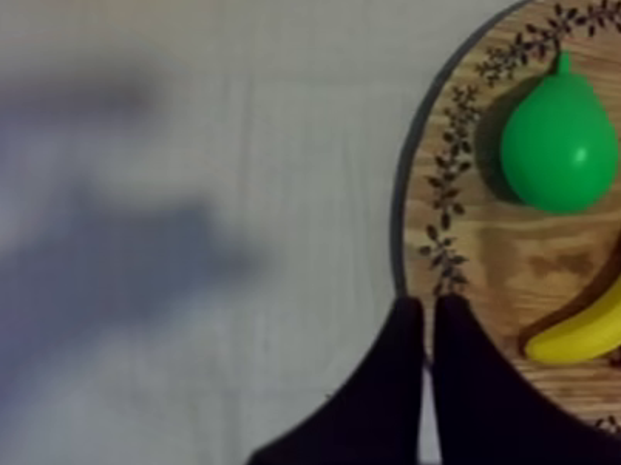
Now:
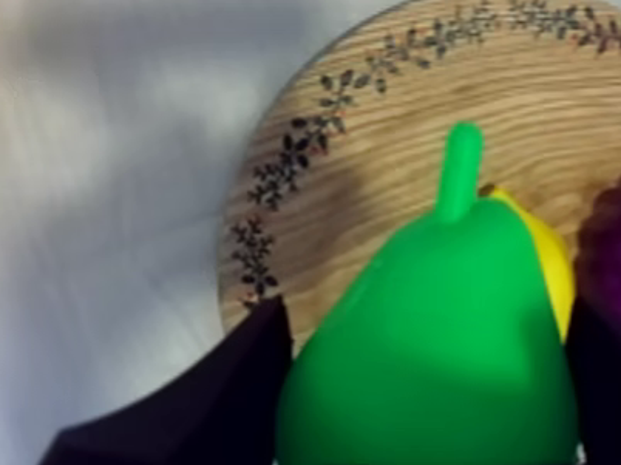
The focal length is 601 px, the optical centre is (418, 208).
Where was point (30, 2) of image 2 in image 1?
out of view
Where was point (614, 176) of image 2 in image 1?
out of view
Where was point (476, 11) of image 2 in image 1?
out of view
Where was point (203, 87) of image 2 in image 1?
out of view
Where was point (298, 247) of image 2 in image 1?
[496, 125]
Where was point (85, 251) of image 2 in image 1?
[293, 55]
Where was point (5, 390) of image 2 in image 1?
[110, 168]
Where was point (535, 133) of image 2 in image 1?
out of view
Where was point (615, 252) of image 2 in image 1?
out of view
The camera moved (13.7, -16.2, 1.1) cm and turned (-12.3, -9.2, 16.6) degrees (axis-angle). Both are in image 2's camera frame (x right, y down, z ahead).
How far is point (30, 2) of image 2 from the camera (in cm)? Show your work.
Match in image 1: out of view, so can't triangulate
Estimated depth ≈ 27.0 cm
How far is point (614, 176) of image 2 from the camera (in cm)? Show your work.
Match in image 1: out of view, so can't triangulate
Estimated depth ≈ 33.5 cm
